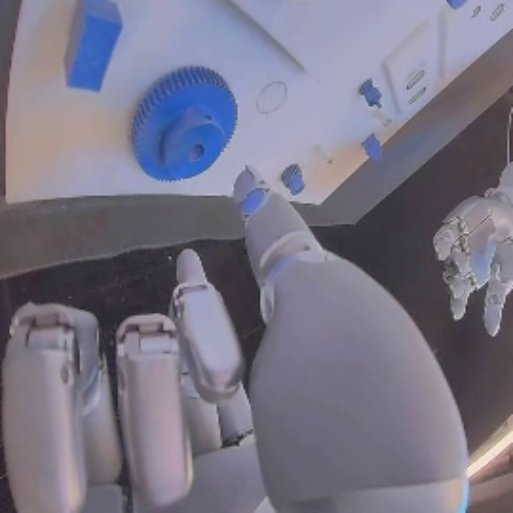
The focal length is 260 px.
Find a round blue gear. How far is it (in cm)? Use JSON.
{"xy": [187, 120], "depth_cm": 11.5}
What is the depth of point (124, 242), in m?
0.202
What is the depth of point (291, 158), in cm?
24.5
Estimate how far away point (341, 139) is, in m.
0.262
